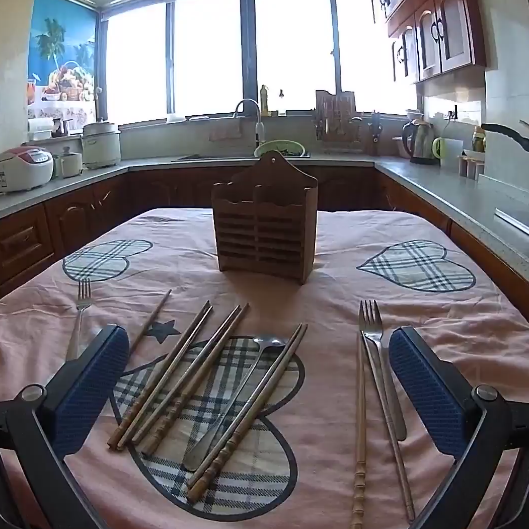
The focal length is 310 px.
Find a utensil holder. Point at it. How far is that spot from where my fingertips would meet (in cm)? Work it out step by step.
Where the fingertips would meet: at (260, 321), depth ≈ 12.9 cm
Utensil holder: at (266, 221), depth ≈ 44.0 cm
Forward = object depth − fingertip depth = 44.0 − 12.9 = 31.1 cm
Right of the fingertips ≈ 1.0 cm
Down from the fingertips ≈ -5.7 cm
Distance = √(forward² + right² + down²) = √(31.1² + 1.0² + (-5.7)²) = 31.6 cm
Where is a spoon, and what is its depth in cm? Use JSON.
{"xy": [237, 395], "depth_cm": 25.0}
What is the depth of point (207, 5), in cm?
202.7
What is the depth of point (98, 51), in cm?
214.4
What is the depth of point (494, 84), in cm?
79.9
